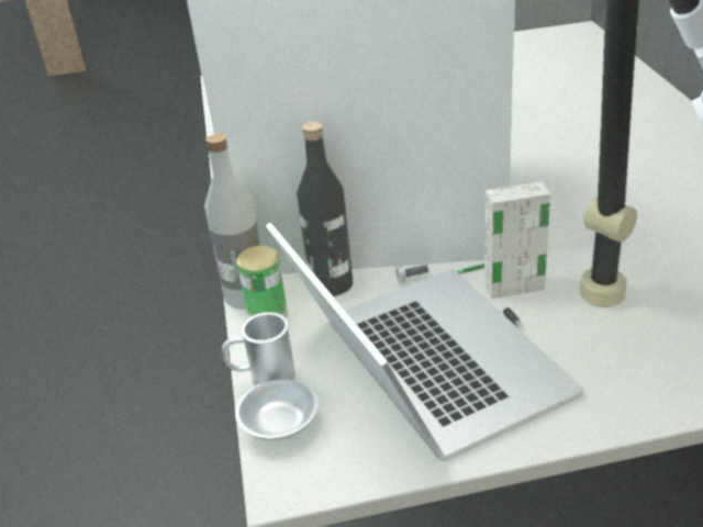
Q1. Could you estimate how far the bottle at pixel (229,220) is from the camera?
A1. 1.34 metres

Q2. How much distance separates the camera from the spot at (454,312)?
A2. 1.37 metres

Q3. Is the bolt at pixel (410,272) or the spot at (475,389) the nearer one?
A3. the spot at (475,389)

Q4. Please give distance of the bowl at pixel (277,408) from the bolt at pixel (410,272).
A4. 0.36 metres

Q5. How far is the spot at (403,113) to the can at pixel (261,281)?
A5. 0.34 metres

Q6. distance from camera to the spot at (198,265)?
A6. 2.85 metres

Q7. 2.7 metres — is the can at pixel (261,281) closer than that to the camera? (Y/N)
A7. Y

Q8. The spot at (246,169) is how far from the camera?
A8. 1.39 metres

